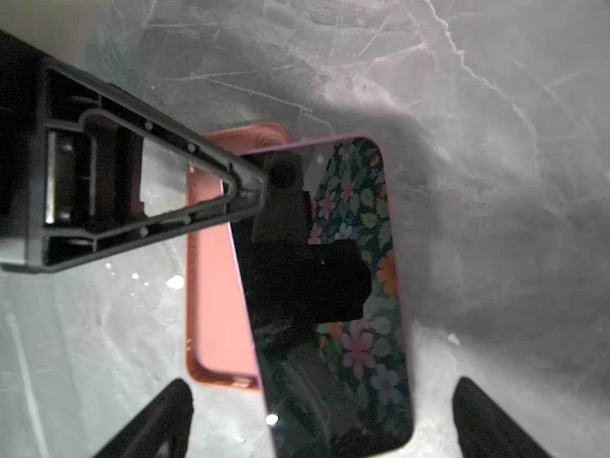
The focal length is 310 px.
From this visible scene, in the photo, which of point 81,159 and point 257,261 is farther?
point 257,261

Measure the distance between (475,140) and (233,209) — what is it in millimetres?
128

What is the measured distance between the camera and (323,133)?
0.604 ft

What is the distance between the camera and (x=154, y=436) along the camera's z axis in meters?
0.078

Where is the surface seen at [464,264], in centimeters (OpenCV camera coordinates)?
(8.3, 1.7, 15.5)

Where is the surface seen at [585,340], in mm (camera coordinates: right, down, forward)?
(130, 48, 137)

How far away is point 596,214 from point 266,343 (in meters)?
0.166

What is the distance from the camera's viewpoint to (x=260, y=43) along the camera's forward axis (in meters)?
0.202

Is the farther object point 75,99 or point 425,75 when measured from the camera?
point 425,75

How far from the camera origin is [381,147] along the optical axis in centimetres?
17.2

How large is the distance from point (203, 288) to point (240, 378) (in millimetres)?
59

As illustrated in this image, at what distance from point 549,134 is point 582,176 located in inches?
0.94

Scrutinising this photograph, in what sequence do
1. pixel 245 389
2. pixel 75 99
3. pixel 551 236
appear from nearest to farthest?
1. pixel 75 99
2. pixel 551 236
3. pixel 245 389

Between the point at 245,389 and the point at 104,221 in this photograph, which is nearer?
the point at 104,221

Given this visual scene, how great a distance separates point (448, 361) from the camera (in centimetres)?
15.6

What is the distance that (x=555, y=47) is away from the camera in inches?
5.70

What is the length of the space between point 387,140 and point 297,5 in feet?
0.346

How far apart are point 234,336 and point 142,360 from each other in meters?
0.078

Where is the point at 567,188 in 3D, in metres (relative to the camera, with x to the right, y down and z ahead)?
(0.127, -0.019, 0.141)

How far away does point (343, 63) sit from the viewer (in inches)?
7.16

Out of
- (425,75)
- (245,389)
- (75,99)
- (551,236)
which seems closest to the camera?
(75,99)

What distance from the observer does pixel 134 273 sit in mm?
230

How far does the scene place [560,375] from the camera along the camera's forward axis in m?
0.139
